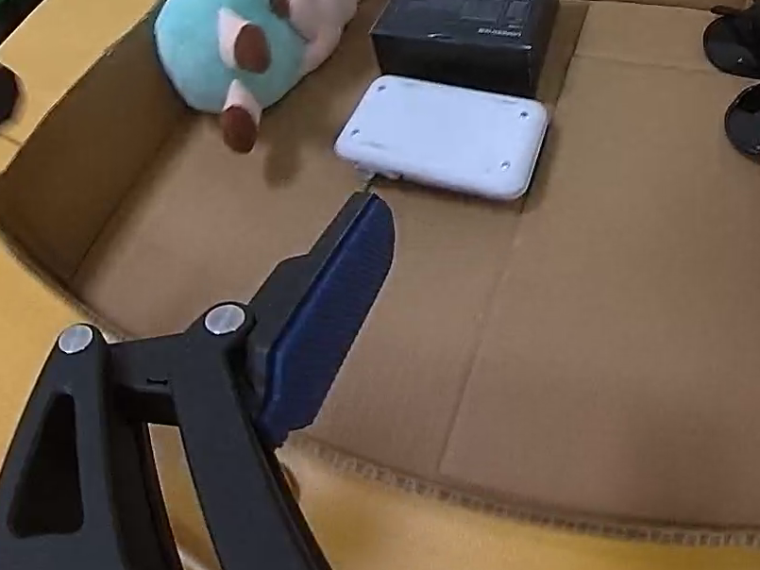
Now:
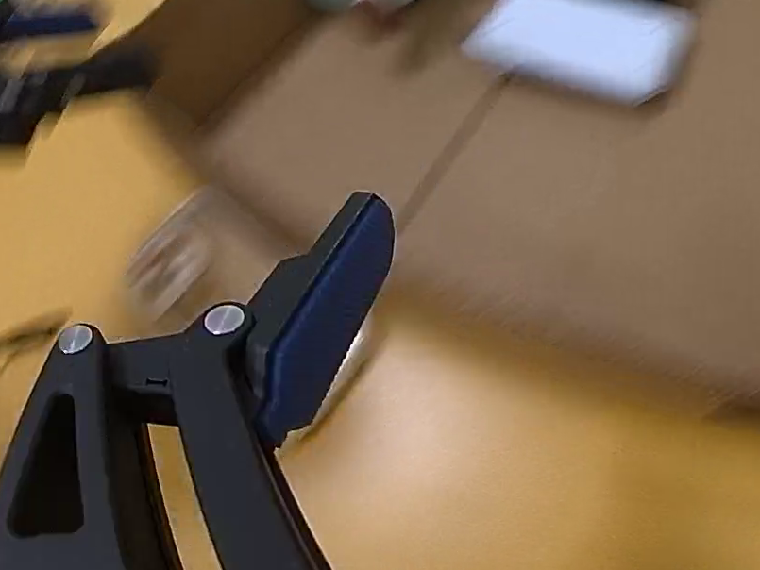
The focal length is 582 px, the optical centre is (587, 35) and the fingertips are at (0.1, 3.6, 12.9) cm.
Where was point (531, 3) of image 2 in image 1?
[396, 94]
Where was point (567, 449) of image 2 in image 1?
[503, 567]
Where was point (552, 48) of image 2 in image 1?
[421, 143]
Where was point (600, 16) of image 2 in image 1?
[469, 102]
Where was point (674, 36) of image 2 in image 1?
[548, 116]
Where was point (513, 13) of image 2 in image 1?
[378, 107]
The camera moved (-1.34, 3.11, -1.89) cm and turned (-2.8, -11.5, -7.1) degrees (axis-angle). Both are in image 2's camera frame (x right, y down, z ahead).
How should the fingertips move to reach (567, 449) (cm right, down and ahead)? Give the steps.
Match in image 1: (503, 567)
Lens distortion: too large to triangulate
Depth by eye ~ 18.2 cm
Right of the camera ~ -0.8 cm
Down from the camera ~ 15.9 cm
Offset = (right, down, depth) - fingertips = (-0.8, 15.9, 18.2) - (0.1, 3.6, 12.9) = (-0.9, 12.3, 5.3) cm
Is that point where the fingertips would close? no
